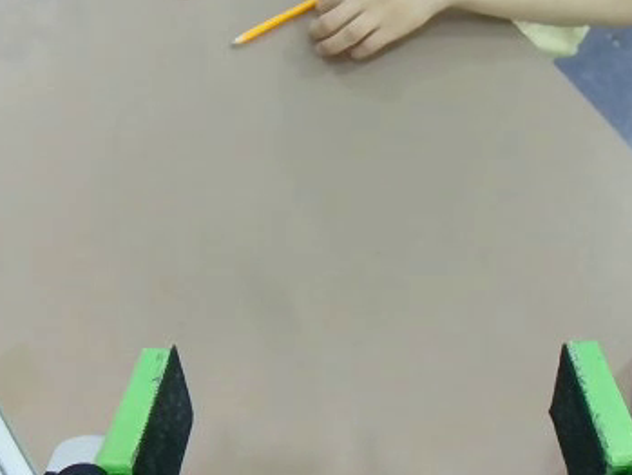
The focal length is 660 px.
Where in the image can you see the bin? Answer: I'd need a view that shows the bin, and this one doesn't.
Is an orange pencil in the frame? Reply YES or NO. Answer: YES
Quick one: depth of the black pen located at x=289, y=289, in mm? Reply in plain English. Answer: I can't see the black pen here.
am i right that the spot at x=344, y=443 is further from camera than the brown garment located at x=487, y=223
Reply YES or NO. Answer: This photo doesn't show any brown garment.
